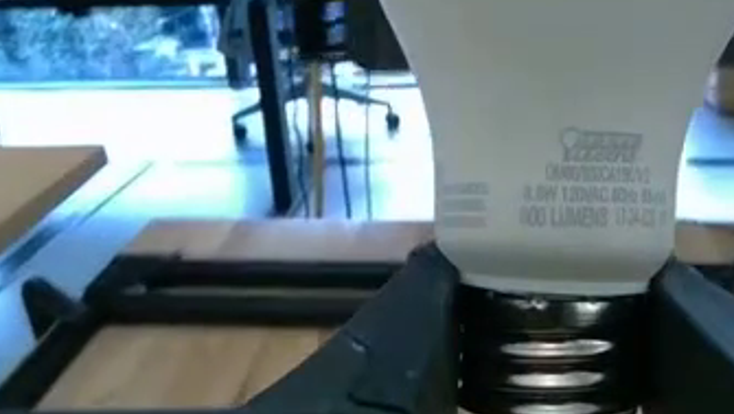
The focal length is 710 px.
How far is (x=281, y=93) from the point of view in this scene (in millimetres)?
2542

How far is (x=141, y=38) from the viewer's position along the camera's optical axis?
3590 mm

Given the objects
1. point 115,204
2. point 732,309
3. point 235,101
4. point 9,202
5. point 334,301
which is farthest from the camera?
point 235,101

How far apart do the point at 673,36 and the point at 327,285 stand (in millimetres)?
564

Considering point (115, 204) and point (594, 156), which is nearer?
point (594, 156)

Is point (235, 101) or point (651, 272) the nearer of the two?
point (651, 272)

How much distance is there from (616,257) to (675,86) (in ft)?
0.09

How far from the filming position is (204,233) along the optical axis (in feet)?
2.46

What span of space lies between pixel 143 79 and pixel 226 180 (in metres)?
1.19

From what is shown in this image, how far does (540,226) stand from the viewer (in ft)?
0.31

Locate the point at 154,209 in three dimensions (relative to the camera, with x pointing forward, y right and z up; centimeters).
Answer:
(261.7, -73.4, -0.2)

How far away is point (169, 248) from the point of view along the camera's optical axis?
72.5cm

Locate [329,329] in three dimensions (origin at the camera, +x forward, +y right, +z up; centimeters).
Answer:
(60.5, -2.8, -10.1)

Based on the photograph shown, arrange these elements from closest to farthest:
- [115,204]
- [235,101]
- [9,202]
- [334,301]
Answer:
[334,301] → [9,202] → [115,204] → [235,101]

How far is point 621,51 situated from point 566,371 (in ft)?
0.14

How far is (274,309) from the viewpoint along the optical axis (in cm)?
61.9

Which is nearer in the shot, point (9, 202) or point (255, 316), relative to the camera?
point (255, 316)

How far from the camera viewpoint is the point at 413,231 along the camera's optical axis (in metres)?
0.71

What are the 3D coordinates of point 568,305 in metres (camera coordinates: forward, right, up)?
(0.094, 0.027, -0.013)

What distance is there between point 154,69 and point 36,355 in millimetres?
3278

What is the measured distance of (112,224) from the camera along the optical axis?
253.8cm

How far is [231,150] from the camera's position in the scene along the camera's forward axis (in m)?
3.08

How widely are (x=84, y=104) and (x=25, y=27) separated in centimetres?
44.8
